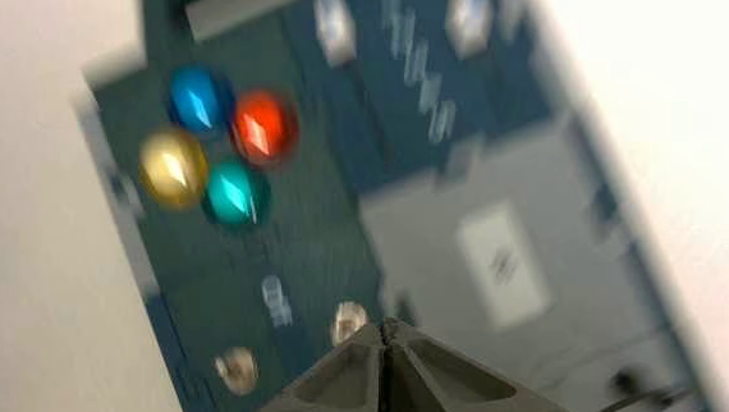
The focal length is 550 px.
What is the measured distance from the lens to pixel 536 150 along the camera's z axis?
24.8 cm

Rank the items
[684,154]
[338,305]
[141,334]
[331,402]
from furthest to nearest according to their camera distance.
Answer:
[141,334] > [684,154] > [338,305] > [331,402]

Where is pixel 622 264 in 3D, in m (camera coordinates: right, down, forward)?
(0.113, 0.026, 0.239)

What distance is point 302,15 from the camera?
0.860 feet

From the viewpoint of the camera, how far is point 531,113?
0.820 feet

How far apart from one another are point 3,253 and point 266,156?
8.88 inches

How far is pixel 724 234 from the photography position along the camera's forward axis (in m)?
0.268

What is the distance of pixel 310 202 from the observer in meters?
0.252

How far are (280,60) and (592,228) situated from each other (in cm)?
16.2

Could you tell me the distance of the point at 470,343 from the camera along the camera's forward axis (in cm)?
23.9

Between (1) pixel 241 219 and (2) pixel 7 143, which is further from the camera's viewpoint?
(2) pixel 7 143

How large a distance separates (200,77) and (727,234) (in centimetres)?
26.5

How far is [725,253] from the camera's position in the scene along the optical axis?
266 mm

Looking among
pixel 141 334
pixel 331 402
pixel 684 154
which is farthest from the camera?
pixel 141 334

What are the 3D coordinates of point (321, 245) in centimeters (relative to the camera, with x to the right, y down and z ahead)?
(-2.0, 1.8, 25.0)

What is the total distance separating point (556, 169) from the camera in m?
0.246

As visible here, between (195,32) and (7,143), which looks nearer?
(195,32)

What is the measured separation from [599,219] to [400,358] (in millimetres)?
164

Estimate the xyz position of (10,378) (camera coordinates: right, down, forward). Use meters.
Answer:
(-0.233, 0.113, 0.343)

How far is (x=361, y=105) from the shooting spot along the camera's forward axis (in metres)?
0.256

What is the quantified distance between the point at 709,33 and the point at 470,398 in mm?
279

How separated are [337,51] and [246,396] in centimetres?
16.5

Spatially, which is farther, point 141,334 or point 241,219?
point 141,334
